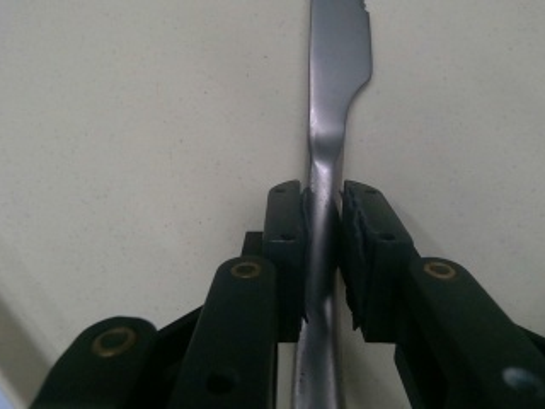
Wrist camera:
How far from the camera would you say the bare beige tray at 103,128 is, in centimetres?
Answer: 12.8 centimetres, roughly.
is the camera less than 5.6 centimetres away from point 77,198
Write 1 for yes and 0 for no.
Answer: 0
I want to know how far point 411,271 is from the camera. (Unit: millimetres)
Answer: I'd estimate 68 millimetres.
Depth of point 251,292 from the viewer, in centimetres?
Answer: It's 6.5 centimetres away.
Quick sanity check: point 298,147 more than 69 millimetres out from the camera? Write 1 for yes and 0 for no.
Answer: 1
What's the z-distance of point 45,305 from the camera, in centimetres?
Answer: 11.7 centimetres, roughly.
